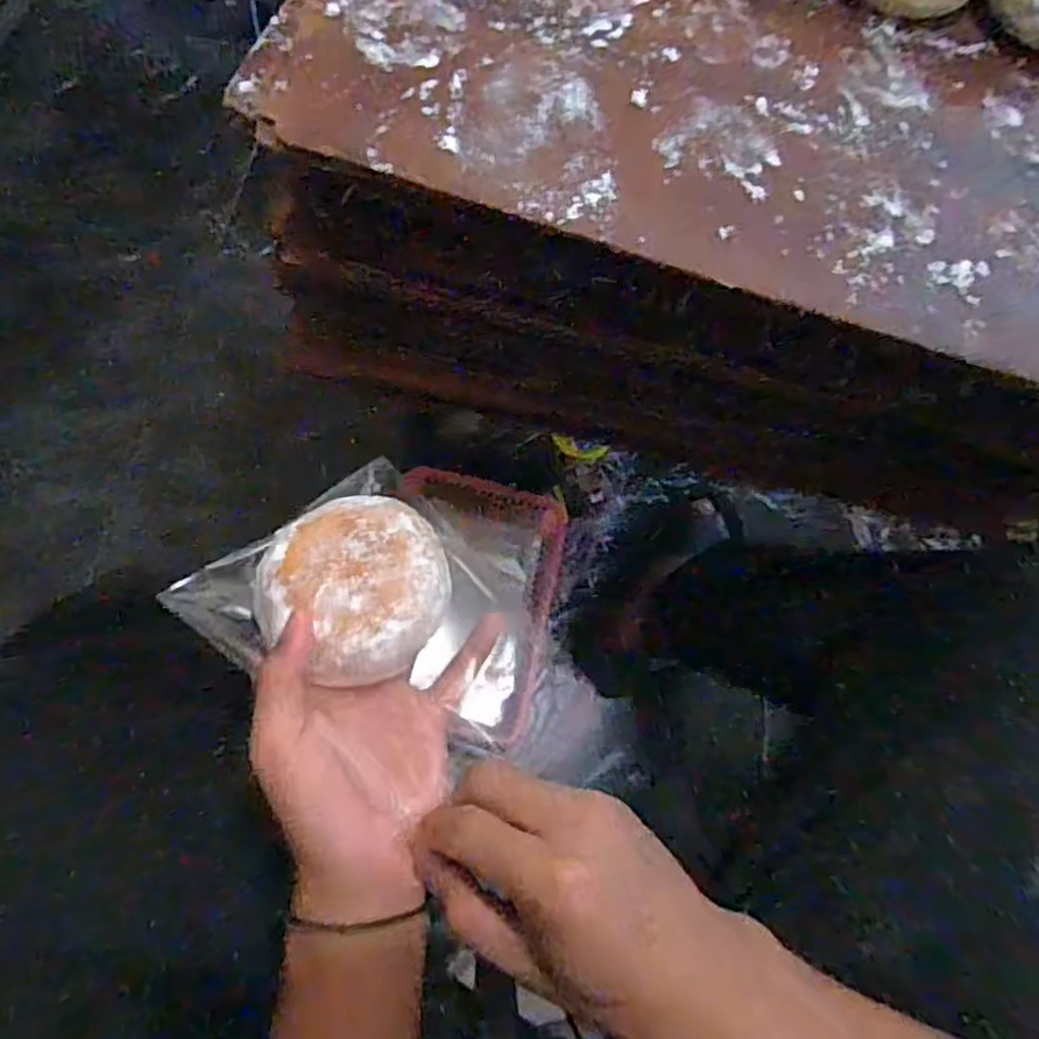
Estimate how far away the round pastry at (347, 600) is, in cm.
34.5
